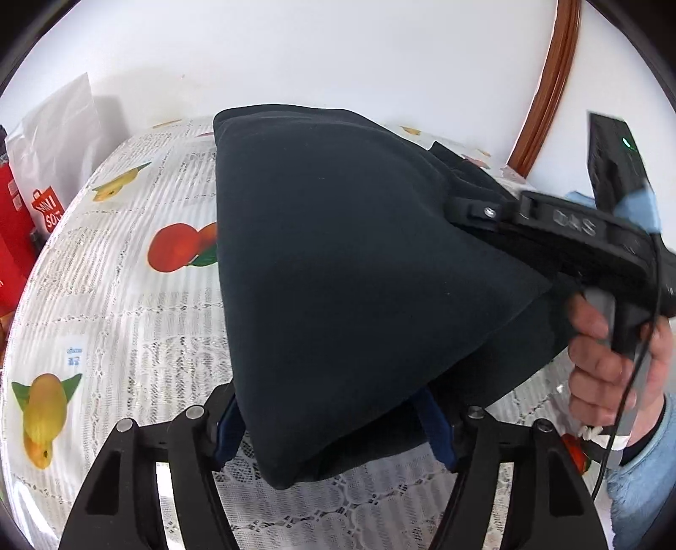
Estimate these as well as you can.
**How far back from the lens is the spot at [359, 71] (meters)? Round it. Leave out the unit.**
0.36

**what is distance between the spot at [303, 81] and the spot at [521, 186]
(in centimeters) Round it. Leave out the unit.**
51

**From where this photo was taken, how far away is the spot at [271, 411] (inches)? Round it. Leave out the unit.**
3

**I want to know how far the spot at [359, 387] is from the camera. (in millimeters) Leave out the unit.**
81

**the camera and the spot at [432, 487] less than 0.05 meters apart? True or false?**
false

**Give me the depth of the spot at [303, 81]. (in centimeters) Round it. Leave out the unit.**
36

